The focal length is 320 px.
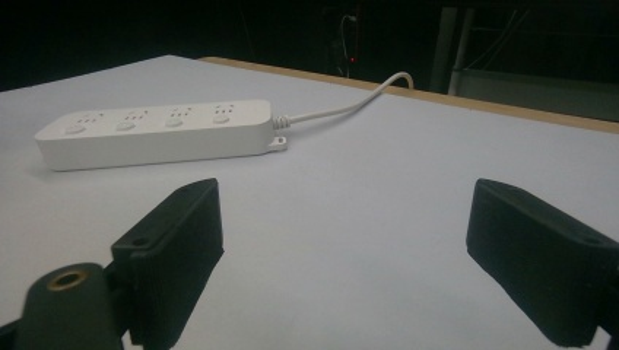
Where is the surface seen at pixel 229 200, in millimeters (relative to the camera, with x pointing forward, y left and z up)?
(241, 60, -20)

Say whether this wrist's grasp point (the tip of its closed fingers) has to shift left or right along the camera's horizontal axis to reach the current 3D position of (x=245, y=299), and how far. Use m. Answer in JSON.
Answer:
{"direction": "left", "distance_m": 0.042}

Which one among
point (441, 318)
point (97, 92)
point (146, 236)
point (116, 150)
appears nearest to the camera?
point (146, 236)

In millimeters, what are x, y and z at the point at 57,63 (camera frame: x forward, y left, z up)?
(728, 581, 258)

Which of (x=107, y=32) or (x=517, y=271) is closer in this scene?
(x=517, y=271)

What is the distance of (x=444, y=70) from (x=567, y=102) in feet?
1.987

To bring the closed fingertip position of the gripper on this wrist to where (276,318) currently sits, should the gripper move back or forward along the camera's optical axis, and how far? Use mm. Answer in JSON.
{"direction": "forward", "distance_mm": 45}

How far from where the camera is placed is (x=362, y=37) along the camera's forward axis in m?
2.054

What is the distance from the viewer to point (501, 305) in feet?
0.530

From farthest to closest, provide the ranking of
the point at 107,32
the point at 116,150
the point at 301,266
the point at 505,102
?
the point at 505,102
the point at 107,32
the point at 116,150
the point at 301,266

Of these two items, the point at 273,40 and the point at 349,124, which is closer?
the point at 349,124

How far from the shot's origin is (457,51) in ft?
5.104

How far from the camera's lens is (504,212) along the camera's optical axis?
82 millimetres

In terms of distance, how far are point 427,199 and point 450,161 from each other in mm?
69

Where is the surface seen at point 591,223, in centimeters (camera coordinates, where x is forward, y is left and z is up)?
(21.2, -19.0, -3.3)

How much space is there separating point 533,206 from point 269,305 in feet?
0.425

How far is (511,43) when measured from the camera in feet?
5.485

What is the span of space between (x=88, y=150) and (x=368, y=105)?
12.08 inches

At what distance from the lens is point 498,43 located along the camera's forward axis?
5.502 feet

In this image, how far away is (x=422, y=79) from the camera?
6.263 ft

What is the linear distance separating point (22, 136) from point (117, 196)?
0.642 feet

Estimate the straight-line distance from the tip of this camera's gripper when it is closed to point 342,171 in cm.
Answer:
16.2

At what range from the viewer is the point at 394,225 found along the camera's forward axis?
0.214 metres

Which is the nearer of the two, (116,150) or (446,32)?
(116,150)

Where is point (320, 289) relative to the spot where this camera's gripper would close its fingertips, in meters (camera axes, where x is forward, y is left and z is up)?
(0.060, 0.003, -0.056)

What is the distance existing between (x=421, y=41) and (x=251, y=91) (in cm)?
167.9

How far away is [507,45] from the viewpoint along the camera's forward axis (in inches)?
66.43
